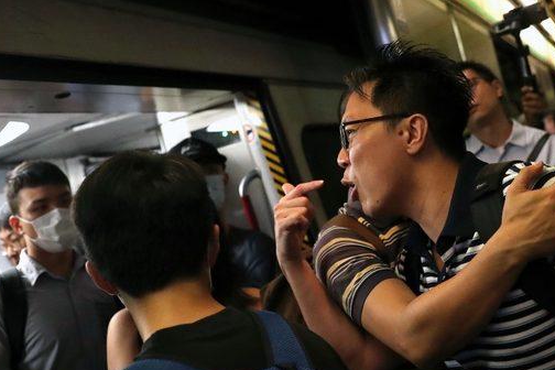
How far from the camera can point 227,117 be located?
13.8 feet

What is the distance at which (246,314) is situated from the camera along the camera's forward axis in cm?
119

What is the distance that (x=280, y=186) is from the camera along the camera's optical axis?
4079 mm

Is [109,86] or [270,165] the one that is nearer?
[109,86]

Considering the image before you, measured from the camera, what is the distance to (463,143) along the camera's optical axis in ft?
5.22

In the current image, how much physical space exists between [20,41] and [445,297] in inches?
78.0

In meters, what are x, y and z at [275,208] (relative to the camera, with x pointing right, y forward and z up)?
(0.00, 1.59, -0.06)

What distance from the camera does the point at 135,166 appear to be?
119 centimetres

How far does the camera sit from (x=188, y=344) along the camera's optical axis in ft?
3.47

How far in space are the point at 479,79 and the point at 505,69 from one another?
4.21m

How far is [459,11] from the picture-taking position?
19.1ft

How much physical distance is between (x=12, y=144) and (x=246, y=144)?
194 cm

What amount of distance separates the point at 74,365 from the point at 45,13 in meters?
1.49

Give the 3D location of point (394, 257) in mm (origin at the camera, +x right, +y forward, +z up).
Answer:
(320, 1639, -197)

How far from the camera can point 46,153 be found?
5389mm

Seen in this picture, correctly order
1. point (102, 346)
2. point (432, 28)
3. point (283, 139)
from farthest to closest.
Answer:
point (432, 28), point (283, 139), point (102, 346)

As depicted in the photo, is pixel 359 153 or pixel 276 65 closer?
pixel 359 153

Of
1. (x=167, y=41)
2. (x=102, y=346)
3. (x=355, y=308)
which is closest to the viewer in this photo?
(x=355, y=308)

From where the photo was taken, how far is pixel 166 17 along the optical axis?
3.39m

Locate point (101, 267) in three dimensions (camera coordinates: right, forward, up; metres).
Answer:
(-0.34, 1.17, -0.16)

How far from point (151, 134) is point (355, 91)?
3.90 meters

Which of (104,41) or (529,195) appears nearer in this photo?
(529,195)

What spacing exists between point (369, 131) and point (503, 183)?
37cm
